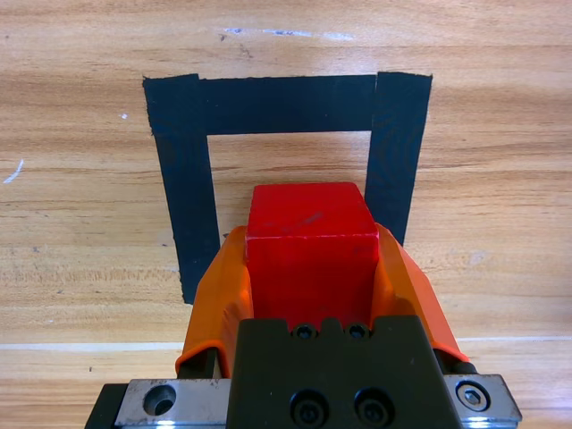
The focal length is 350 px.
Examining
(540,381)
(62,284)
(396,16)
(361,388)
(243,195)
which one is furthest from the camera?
(540,381)

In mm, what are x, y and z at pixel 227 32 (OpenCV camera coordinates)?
(-19, -62, 117)

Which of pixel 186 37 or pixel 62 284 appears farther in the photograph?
pixel 62 284

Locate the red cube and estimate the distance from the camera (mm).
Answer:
[310,245], 111 mm

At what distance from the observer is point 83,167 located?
0.139 meters

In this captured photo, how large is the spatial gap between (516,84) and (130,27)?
0.445 feet

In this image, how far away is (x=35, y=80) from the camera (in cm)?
12.3

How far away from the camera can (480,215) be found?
5.91 inches

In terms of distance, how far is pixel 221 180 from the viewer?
0.466ft

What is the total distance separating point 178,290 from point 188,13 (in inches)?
4.61

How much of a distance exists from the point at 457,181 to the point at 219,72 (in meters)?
0.102

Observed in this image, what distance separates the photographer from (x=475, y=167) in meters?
0.140

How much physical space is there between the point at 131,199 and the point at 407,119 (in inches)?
4.50

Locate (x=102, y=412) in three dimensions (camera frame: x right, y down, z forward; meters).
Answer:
(-0.040, 0.043, 0.076)

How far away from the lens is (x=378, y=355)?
0.244 ft

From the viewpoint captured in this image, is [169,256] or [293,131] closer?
[293,131]

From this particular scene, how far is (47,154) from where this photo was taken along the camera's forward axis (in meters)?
0.136

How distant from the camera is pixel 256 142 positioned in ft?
0.442
